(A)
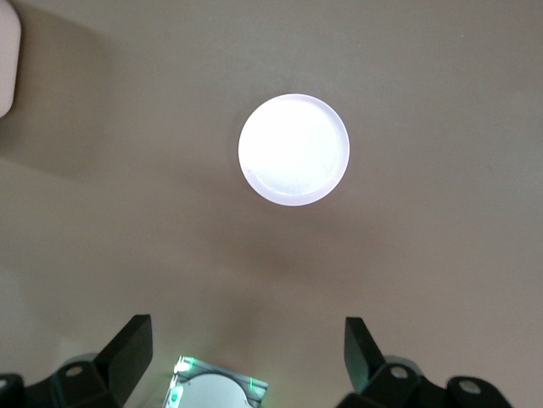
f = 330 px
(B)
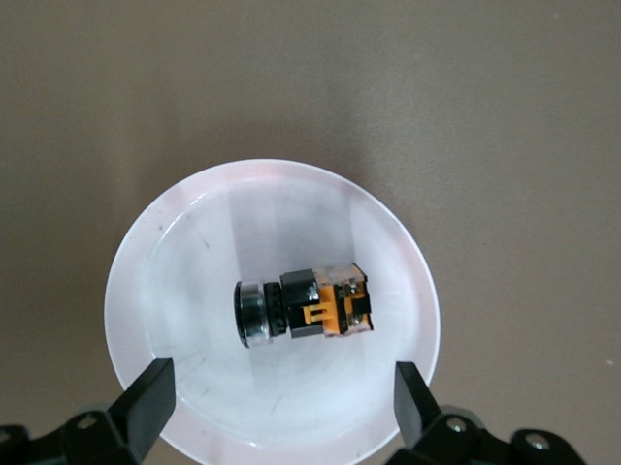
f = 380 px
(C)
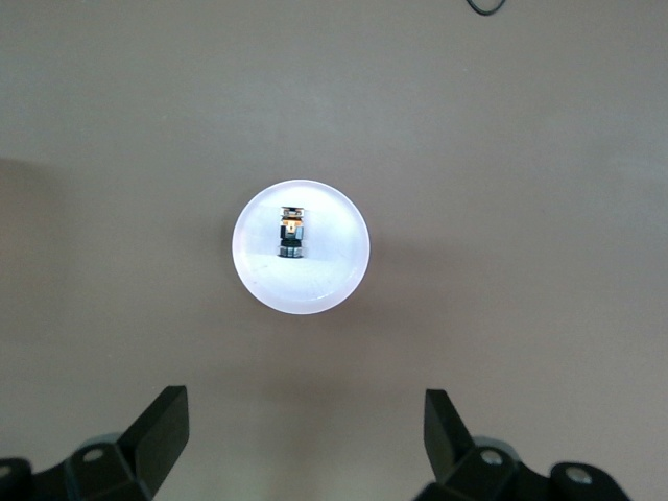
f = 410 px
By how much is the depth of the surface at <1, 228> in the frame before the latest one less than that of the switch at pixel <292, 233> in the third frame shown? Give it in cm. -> 30.0
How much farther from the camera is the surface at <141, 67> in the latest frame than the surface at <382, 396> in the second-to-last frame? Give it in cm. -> 29.4
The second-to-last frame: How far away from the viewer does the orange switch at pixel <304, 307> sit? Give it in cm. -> 18.3
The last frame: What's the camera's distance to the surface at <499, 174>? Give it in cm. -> 55.4
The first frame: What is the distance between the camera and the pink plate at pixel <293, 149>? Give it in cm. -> 56.1
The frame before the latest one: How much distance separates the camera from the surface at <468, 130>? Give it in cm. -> 20.1
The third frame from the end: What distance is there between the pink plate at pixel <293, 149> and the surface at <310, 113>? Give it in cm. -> 6.5
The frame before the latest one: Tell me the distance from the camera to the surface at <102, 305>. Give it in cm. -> 22.9
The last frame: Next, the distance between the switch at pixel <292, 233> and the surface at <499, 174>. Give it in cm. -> 29.4
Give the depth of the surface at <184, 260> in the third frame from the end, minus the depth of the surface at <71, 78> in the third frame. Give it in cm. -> 11.2
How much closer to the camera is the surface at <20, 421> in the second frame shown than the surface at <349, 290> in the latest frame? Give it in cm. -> 32.2
